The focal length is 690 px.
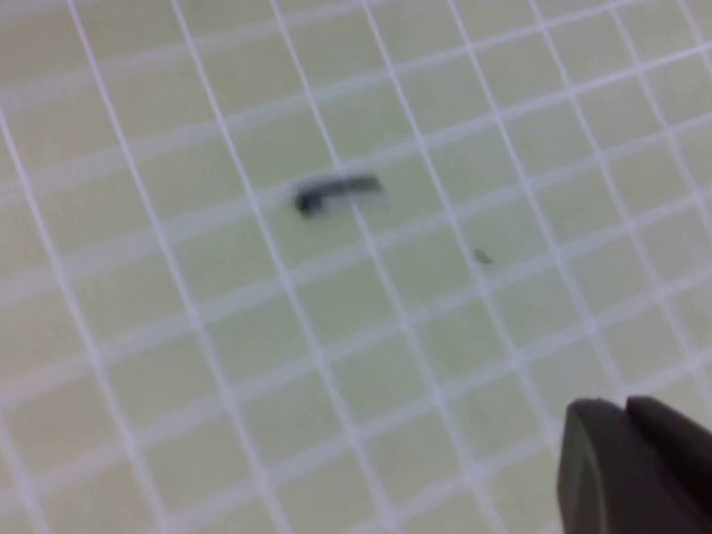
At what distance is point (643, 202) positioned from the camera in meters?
0.401

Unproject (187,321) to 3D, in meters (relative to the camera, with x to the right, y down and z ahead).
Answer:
(-0.084, 0.027, 0.344)

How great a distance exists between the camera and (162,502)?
325mm

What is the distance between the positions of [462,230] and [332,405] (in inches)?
4.67

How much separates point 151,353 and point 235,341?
1.61 inches

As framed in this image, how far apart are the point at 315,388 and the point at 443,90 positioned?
0.184 meters

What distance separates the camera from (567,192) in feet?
1.298

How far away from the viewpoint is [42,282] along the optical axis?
1.103ft

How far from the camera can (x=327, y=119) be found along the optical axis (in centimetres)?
37.9

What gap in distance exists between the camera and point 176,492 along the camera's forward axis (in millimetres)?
327

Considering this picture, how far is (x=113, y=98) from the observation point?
1.182 feet

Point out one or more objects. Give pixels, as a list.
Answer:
- cap (337, 193)

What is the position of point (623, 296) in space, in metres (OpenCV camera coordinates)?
(0.148, 0.016, 0.385)

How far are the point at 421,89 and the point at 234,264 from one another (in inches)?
5.77

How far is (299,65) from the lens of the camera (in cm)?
38.3
